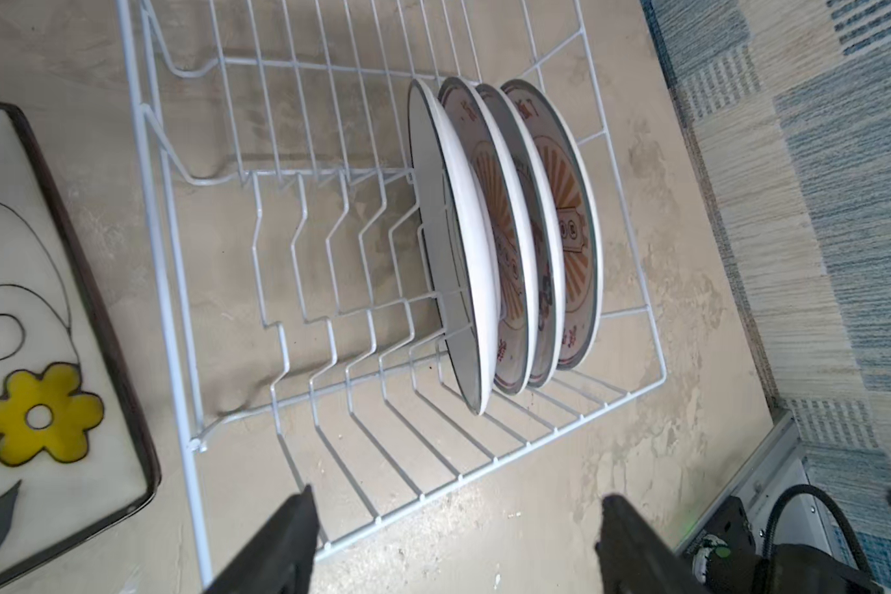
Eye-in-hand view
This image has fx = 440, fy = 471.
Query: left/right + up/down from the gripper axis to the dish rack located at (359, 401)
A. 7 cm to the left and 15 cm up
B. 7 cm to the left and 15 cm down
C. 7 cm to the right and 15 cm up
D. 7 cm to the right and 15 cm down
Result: B.
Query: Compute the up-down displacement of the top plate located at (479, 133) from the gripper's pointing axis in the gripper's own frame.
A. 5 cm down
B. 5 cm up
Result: B.
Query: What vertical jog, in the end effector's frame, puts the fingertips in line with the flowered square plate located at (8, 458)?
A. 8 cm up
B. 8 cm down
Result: B.
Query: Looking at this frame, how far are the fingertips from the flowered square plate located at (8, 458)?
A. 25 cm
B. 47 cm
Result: A.
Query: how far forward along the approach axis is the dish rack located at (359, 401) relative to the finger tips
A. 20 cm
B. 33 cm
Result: A.
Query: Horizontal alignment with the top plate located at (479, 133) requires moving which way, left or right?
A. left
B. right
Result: B.
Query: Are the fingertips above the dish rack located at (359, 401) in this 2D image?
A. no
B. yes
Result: A.
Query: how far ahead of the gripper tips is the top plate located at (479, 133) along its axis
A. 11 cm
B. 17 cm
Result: B.
